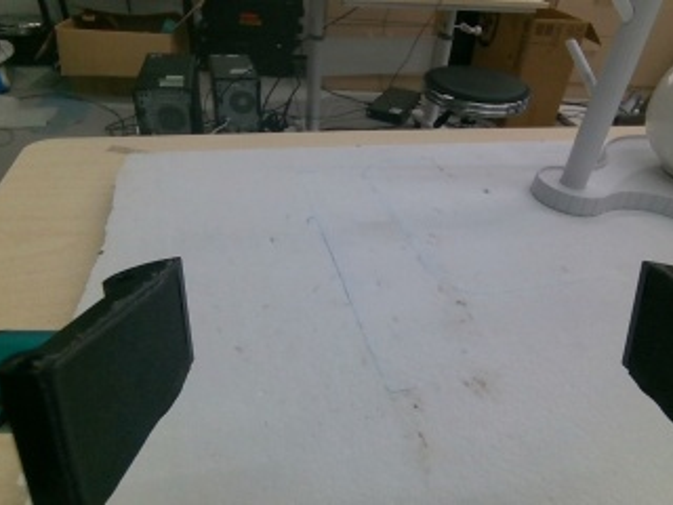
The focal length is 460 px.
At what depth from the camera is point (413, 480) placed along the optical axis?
0.550 ft

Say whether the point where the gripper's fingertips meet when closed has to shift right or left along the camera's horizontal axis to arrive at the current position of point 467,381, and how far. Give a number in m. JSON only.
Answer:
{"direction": "right", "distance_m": 0.044}

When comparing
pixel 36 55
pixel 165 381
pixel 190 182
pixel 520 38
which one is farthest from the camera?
pixel 36 55

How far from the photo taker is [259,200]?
1.071 ft

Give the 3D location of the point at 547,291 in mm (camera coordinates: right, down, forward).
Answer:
(126, 23, 264)

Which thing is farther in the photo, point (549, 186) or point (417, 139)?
point (417, 139)

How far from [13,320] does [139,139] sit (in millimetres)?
243

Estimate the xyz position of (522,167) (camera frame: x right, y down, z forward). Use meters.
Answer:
(0.171, -0.078, 0.409)

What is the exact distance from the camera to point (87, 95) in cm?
244.2

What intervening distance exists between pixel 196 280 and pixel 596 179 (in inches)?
12.56

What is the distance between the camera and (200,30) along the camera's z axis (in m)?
2.452

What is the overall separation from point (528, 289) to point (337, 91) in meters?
2.392

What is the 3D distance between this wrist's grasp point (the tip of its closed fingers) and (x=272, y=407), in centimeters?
10.6

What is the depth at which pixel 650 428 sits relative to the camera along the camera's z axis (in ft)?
0.627

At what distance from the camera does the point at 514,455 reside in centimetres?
17.8

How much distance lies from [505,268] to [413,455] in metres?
0.147

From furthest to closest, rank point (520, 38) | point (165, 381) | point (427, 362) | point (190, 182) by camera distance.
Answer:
point (520, 38), point (190, 182), point (427, 362), point (165, 381)

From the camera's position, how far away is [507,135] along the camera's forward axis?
1.645 feet

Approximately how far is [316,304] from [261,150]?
198 millimetres

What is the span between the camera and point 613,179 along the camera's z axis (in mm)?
363

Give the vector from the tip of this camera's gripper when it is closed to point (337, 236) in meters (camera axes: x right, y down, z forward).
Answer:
(-0.015, -0.017, 0.184)

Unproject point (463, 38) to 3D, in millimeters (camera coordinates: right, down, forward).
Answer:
(673, -1128, 2357)

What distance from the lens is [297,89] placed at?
2.454 metres

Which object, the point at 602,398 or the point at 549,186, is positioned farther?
the point at 549,186

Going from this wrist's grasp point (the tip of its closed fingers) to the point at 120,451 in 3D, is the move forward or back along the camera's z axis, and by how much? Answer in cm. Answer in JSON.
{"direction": "back", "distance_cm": 4.5}

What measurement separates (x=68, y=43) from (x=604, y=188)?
8.611 ft

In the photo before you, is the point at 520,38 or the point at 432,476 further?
the point at 520,38
